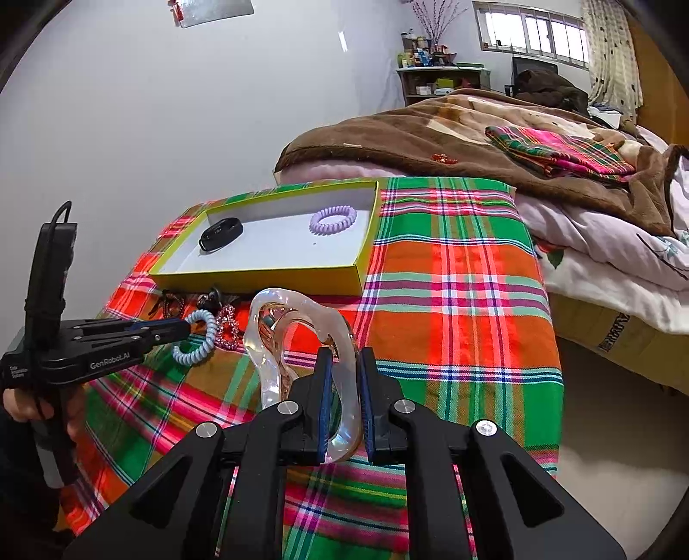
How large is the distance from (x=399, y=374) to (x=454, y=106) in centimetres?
94.1

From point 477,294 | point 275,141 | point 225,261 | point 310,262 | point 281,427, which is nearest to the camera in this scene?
point 281,427

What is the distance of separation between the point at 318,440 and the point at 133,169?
1080 mm

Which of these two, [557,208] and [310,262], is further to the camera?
[557,208]

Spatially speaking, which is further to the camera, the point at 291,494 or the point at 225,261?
the point at 225,261

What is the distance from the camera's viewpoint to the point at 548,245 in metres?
0.34

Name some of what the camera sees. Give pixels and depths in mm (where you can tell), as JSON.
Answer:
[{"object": "brown blanket", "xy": [431, 134], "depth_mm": 526}, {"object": "folded plaid cloth", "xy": [560, 151]}, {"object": "floor", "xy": [612, 431]}]

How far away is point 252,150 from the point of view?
3.473 feet

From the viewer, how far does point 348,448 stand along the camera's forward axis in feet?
0.30

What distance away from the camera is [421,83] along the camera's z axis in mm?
1711

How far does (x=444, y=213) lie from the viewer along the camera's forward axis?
0.896 ft

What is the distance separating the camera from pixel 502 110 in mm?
683

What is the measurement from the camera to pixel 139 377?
20.6cm

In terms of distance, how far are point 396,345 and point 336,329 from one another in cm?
8.1

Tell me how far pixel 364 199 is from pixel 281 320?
0.724ft

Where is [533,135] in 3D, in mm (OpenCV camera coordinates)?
(517, -416, 486)

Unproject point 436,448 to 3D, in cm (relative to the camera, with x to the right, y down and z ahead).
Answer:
(2.4, 4.0, 5.6)

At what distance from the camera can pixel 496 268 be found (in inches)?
7.86
